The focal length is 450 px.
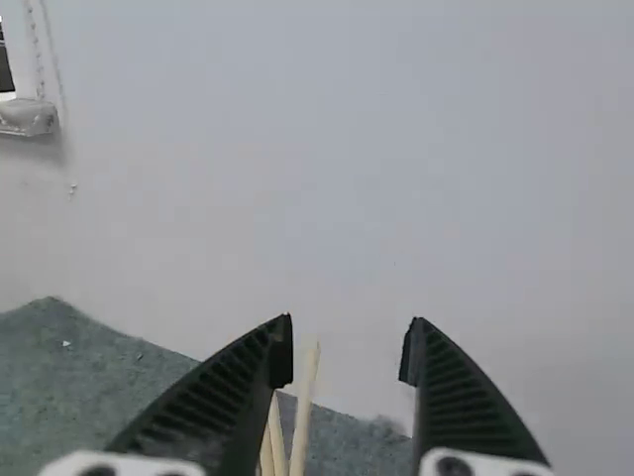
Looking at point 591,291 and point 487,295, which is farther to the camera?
point 487,295

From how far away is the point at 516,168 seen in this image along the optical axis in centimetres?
29.8

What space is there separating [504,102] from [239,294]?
31.0 centimetres

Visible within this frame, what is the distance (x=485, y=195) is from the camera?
0.32m

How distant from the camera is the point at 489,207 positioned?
12.48 inches

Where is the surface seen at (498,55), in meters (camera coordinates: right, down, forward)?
(0.105, -0.112, 0.274)

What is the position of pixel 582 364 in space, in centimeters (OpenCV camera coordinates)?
(19.5, 9.5, 34.1)

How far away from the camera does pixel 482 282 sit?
34.5 centimetres

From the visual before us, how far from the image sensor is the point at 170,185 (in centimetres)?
43.7

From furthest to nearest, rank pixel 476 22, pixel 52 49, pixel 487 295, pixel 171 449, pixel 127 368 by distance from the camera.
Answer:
pixel 127 368 → pixel 52 49 → pixel 487 295 → pixel 476 22 → pixel 171 449

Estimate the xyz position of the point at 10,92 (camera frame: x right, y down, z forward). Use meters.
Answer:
(-0.332, -0.153, 0.468)

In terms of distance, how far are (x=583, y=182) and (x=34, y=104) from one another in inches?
19.26

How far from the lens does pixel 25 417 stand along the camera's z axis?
0.44 metres

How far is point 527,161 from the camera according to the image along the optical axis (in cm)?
29.3

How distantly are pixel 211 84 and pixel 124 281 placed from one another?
282mm

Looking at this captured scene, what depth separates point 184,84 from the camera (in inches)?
15.02

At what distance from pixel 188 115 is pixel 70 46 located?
0.14 meters

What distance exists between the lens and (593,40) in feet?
0.82

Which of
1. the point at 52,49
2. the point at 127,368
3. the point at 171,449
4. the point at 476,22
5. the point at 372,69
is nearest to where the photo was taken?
the point at 171,449

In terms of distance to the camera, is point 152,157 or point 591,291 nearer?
point 591,291

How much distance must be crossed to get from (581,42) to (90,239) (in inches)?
20.14

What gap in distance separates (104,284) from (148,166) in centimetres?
19.9
